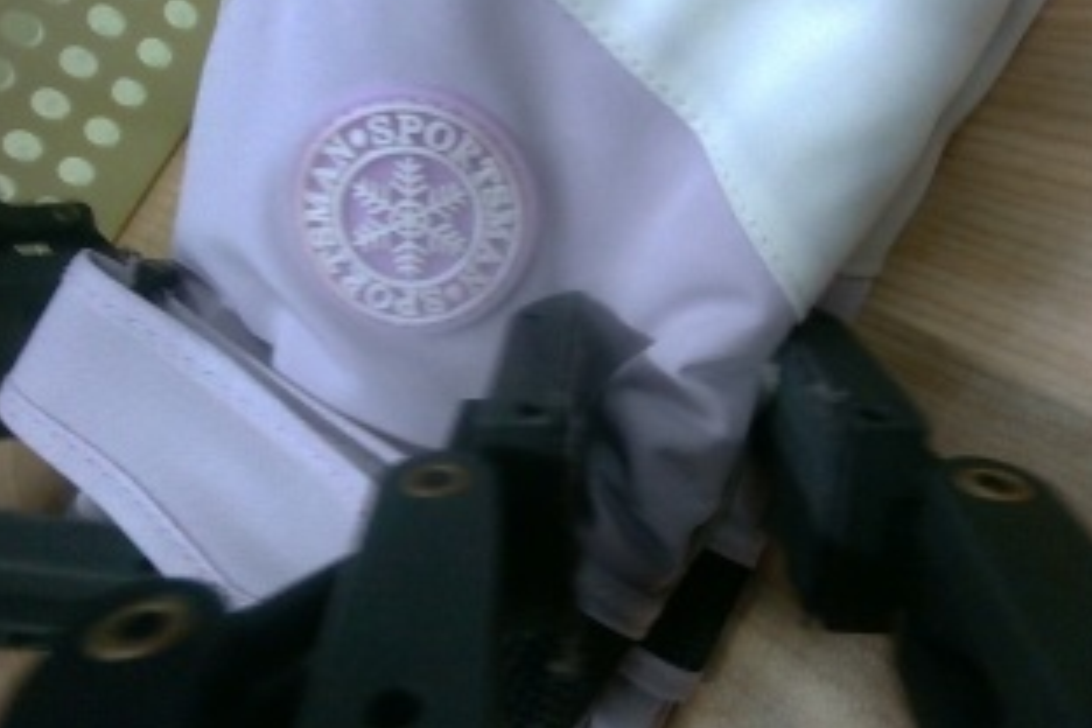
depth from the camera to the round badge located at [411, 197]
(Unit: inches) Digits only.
3.8

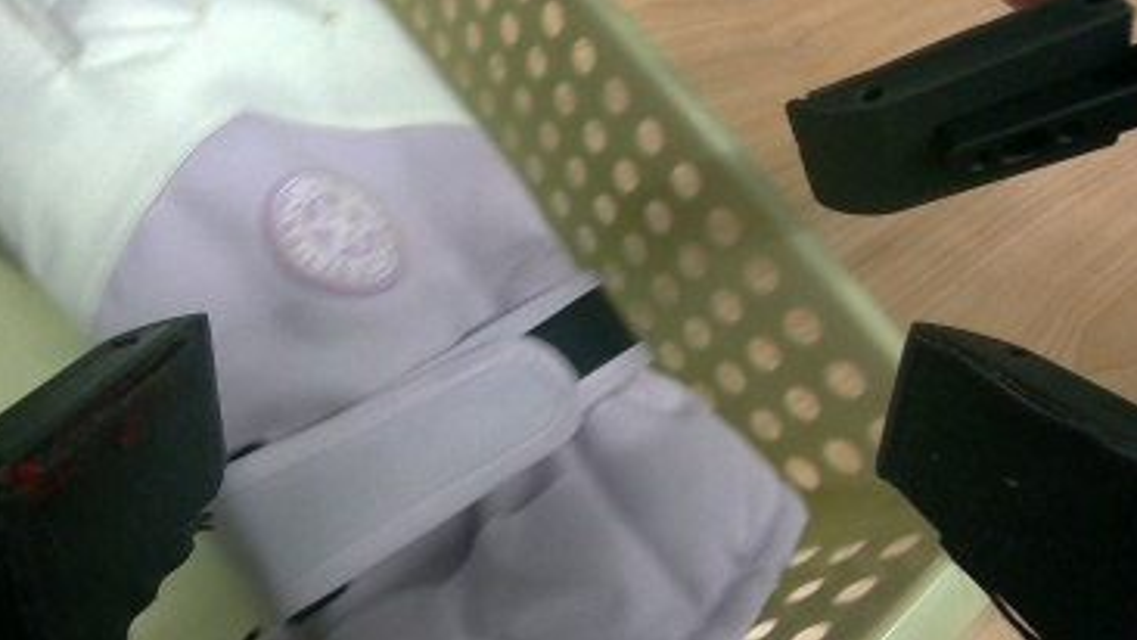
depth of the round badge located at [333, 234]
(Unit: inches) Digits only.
5.4

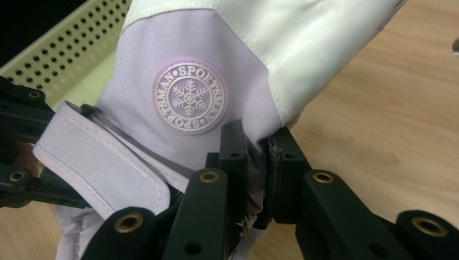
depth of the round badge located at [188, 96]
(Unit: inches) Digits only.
3.8

